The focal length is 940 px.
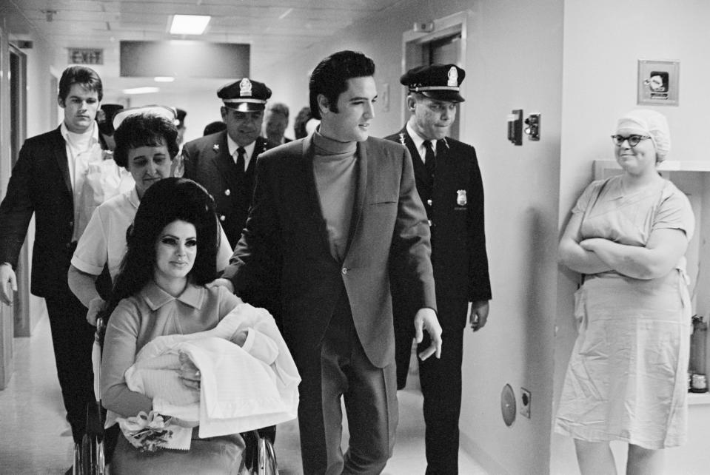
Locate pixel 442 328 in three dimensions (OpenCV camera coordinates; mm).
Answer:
(366, 380, 3930)

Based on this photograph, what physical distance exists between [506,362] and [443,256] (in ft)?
2.65

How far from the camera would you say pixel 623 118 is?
11.7 ft

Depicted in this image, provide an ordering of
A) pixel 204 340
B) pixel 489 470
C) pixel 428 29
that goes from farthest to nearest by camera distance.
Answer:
pixel 428 29 → pixel 489 470 → pixel 204 340

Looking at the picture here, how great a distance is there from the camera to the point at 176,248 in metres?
2.60

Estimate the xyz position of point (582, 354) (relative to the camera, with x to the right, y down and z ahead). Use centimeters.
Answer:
(88, 46, 365)

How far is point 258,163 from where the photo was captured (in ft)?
10.2

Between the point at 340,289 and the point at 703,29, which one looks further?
the point at 703,29

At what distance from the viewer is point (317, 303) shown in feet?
9.65

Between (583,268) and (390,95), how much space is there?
319 centimetres

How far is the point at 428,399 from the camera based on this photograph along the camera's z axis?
12.8ft

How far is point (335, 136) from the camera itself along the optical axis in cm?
296

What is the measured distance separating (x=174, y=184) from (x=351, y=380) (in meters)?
0.87

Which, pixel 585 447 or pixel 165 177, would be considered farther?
pixel 585 447

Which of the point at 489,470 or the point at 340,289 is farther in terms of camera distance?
the point at 489,470

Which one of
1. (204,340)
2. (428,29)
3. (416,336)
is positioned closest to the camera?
(204,340)

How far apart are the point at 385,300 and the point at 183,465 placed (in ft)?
2.92

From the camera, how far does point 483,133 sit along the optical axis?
4742mm

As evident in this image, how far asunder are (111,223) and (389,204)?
35.6 inches

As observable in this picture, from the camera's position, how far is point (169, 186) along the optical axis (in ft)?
8.61

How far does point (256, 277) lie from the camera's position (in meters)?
3.03

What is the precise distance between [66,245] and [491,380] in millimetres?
2109

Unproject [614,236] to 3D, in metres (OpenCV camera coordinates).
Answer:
(0.99, 0.00, 3.59)
